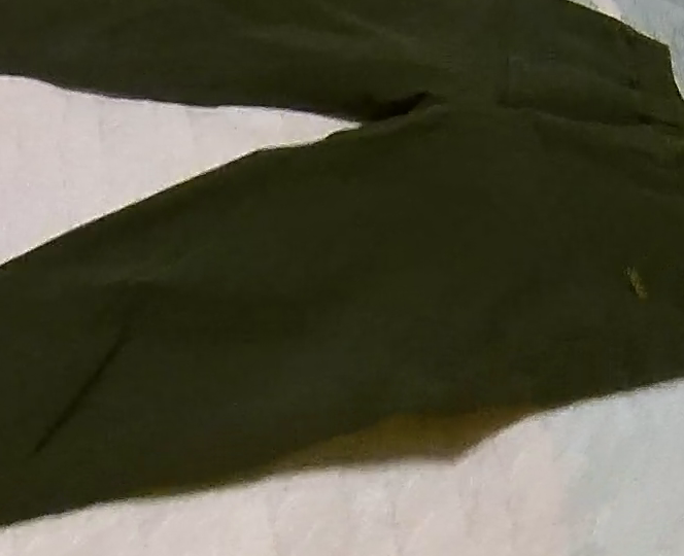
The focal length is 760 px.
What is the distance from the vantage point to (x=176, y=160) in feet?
1.76

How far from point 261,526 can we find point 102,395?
12.0 centimetres

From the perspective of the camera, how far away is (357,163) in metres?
0.52

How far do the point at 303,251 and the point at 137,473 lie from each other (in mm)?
175

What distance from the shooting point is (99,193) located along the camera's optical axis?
1.677 ft

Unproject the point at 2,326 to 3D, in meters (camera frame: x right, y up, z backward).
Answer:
(-0.206, -0.025, -0.424)

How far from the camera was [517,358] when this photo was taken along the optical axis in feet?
1.54

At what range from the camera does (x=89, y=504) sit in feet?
1.25

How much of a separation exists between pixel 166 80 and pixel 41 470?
0.33 meters

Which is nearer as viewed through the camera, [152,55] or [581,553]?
[581,553]

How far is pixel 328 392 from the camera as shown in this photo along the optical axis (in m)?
0.44

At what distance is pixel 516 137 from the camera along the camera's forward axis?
0.55 meters

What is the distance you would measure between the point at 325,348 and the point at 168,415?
0.335 ft

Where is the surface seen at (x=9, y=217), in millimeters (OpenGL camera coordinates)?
(-229, 49, -488)

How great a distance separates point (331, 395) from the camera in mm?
437

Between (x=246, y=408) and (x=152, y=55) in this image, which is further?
(x=152, y=55)

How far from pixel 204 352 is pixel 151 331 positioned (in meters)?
0.04

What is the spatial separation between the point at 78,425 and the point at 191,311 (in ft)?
0.32

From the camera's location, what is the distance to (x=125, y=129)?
0.55 m

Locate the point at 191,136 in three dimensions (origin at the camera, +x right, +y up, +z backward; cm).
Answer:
(-11.1, 10.9, -55.3)

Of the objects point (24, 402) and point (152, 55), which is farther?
point (152, 55)
